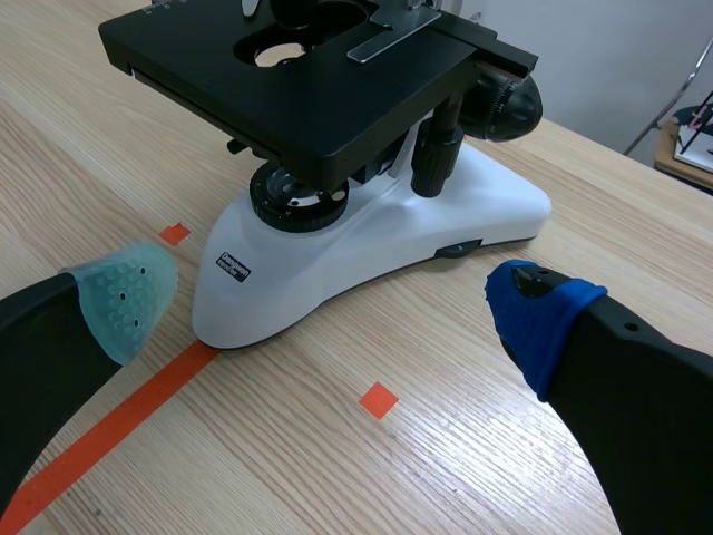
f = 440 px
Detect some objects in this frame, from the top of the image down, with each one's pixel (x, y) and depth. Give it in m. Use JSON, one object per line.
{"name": "white and black microscope", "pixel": [360, 114], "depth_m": 0.171}
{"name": "red tape square", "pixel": [173, 235], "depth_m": 0.358}
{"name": "red tape square", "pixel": [379, 400], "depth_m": 0.292}
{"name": "red tape strip", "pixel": [36, 494], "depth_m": 0.241}

